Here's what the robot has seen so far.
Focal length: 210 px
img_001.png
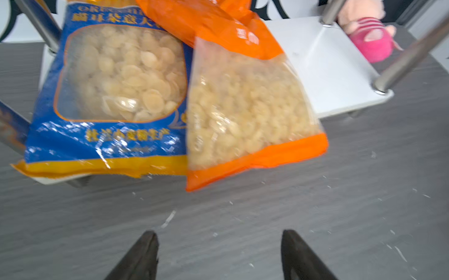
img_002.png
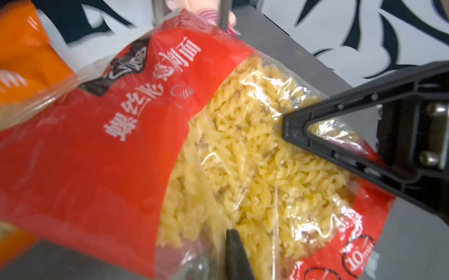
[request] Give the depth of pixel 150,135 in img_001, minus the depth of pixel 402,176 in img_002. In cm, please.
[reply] 9.8 cm
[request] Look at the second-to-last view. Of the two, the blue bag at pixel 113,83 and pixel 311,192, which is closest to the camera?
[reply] the blue bag at pixel 113,83
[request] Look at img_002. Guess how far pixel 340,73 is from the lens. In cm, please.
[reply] about 55.7 cm
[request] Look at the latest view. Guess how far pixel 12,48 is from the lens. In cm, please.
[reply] about 23.7 cm
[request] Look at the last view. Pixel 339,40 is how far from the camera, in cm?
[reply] about 52.1 cm
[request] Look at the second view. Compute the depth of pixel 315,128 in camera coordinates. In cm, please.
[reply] about 13.2 cm
